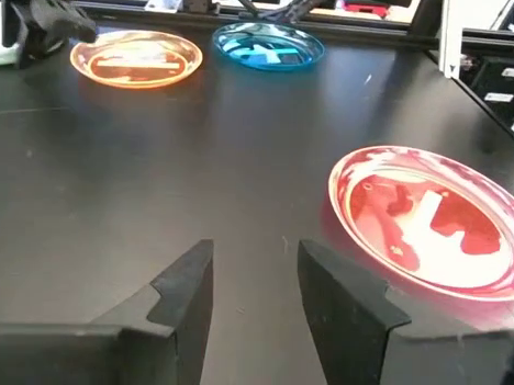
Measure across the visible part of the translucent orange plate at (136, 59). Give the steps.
Physical size ≈ 15.7 cm
Opposite edges: (70, 59), (202, 59)
Size in pixels = 202 - 70 = 132 px
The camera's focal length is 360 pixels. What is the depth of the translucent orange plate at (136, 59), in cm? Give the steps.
Depth = focal length × physical size / size in pixels = 360 × 15.7 / 132 = 42.8 cm
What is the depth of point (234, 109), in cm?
38.2
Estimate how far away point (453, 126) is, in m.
0.391
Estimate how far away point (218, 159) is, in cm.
31.5
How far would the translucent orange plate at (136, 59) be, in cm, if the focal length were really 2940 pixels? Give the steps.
Depth = focal length × physical size / size in pixels = 2940 × 15.7 / 132 = 349.7 cm
